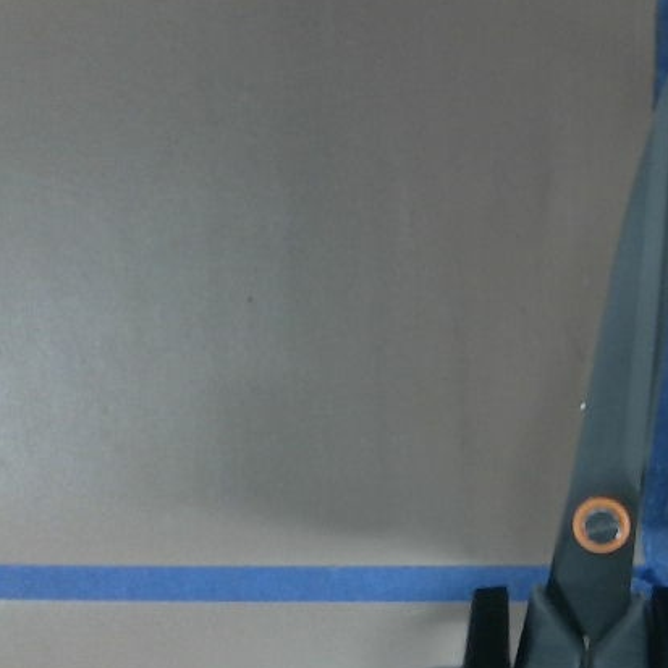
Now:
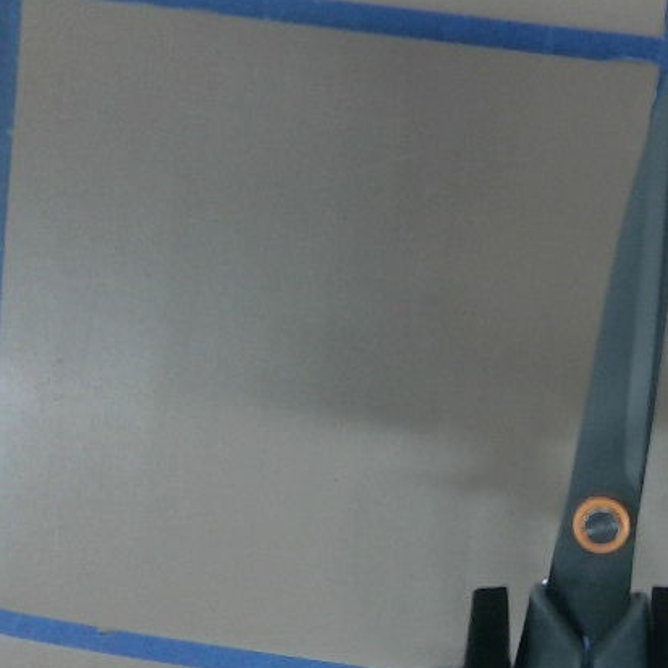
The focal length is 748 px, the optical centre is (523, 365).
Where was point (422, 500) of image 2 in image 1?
[386, 306]
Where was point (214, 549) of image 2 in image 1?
[88, 425]
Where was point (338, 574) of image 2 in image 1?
[279, 436]
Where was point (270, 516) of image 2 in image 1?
[162, 364]
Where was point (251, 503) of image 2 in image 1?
[129, 349]
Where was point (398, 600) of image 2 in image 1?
[374, 461]
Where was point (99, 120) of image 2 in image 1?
out of view
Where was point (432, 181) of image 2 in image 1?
out of view
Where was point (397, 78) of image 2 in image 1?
out of view
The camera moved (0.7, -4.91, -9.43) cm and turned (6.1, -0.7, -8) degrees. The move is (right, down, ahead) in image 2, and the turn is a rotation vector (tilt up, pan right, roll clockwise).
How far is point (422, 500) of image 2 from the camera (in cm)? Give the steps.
Same point in image 1: (386, 306)
Lens distortion: small
Without the rotation = (386, 306) rotated by (-6.1, 0.7, 8) degrees = (400, 368)
Shift in y = 368 − 500 = -132 px
Pixels from centre = 368 − 365 = 3 px
Depth = (focal length × move down − pixels from centre × move ahead) ÷ shift = (748 × (-4.91) − 3 × (-9.43)) ÷ (-132) = (-3672.68 − (-28.29)) ÷ (-132) = -3644.39 ÷ (-132) = 27.6 cm
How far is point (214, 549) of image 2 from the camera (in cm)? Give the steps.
Same point in image 1: (88, 425)
Lens distortion: small
Without the rotation = (88, 425) rotated by (-6.1, 0.7, 8) degrees = (86, 444)
Shift in x = 86 − 214 = -128 px
Pixels from centre = 86 − 523 = -437 px
Depth = (focal length × move right − pixels from centre × move ahead) ÷ shift = (748 × 0.7 − (-437) × (-9.43)) ÷ (-128) = (523.6 − 4120.91) ÷ (-128) = -3597.31 ÷ (-128) = 28.1 cm
